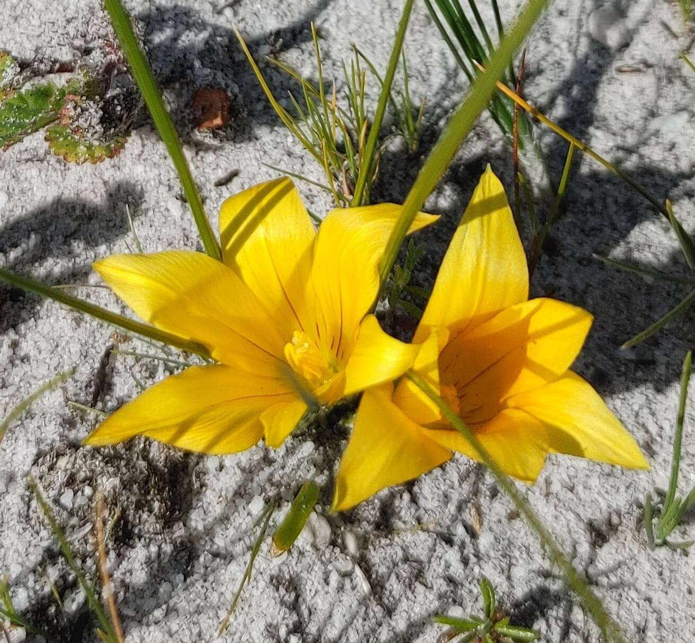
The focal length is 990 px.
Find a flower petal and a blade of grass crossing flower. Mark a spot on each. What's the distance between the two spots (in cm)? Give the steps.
Flower petal: pixel (197, 410), depth ≈ 11.1 cm
Blade of grass crossing flower: pixel (530, 519), depth ≈ 9.5 cm
Difference in the image plane ≈ 3.6 cm
Depth difference = 11.1 − 9.5 = 1.6 cm
Straight-line distance = √(difference in the image plane² + depth difference²) = √(3.6² + 1.6²) = 3.9 cm
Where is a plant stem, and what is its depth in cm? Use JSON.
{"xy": [583, 147], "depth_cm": 13.3}
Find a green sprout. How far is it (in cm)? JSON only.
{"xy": [342, 121], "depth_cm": 14.8}
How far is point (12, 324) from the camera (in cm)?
14.9
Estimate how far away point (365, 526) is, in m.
0.14
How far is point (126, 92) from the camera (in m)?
0.15
